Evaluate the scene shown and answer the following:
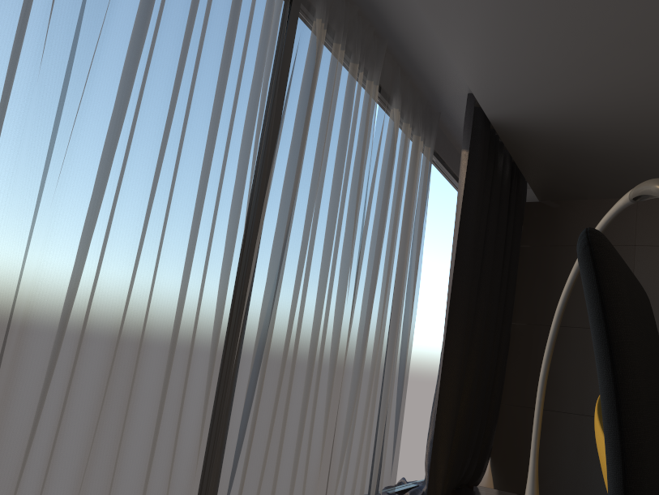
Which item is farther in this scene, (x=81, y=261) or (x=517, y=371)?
(x=517, y=371)

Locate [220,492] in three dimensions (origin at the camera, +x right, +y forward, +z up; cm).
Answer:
(-43, 293, -97)

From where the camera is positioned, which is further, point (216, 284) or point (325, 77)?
point (325, 77)

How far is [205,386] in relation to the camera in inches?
108

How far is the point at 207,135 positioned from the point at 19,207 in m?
0.83

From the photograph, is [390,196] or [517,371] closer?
[390,196]

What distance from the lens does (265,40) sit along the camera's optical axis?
9.67 feet

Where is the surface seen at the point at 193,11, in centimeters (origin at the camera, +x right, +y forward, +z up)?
(-47, 252, 82)

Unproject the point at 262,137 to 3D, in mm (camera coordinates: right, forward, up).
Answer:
(-282, 3056, 467)

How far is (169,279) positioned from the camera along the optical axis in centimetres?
257

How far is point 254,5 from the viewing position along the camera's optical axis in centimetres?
290

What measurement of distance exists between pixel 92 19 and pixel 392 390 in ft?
10.2

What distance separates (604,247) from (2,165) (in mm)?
1685

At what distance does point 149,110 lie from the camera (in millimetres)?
2442

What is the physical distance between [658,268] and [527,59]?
269 cm

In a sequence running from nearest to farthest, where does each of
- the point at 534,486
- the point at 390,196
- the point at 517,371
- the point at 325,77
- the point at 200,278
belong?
the point at 200,278
the point at 325,77
the point at 534,486
the point at 390,196
the point at 517,371

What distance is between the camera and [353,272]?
397 centimetres

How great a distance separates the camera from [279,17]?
304cm

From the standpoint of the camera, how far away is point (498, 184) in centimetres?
529

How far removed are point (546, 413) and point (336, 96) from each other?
3.51m

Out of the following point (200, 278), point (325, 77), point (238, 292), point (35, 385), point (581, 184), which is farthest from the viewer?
point (581, 184)

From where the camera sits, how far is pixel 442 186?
5.61 metres

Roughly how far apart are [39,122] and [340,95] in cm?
194
